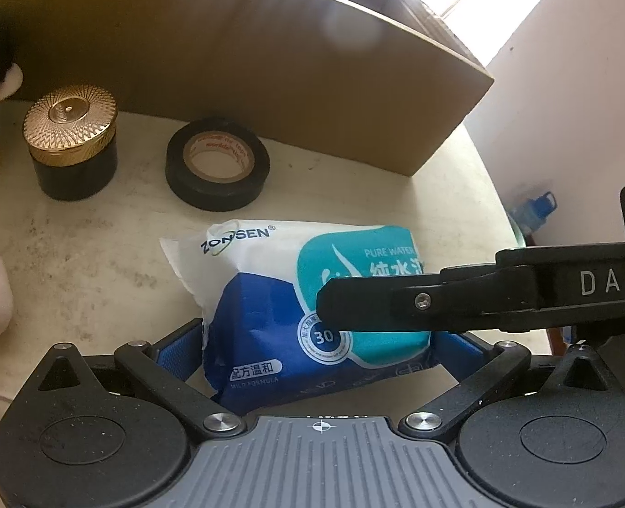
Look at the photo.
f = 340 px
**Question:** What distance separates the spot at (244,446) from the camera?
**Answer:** 5.8 cm

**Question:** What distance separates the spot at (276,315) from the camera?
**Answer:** 11.9 cm

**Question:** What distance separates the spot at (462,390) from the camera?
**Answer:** 7.6 cm

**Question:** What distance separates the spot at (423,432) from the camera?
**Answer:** 6.2 cm

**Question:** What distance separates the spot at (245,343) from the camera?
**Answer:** 11.5 cm

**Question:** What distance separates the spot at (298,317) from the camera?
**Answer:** 12.1 cm

